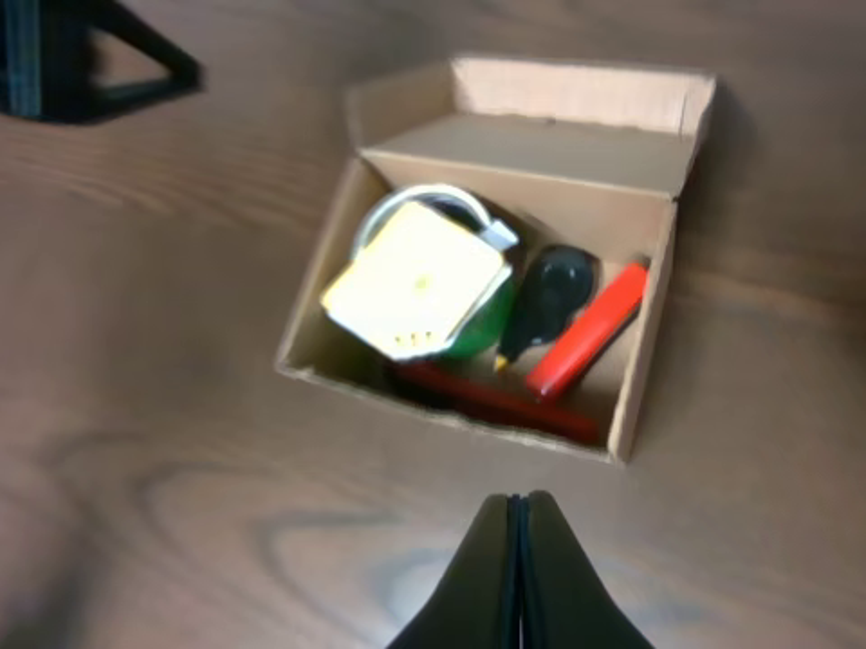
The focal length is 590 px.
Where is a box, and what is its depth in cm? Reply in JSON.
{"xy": [565, 137], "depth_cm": 38.7}
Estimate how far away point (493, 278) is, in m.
0.304
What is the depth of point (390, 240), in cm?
32.2
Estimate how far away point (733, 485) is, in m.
0.342
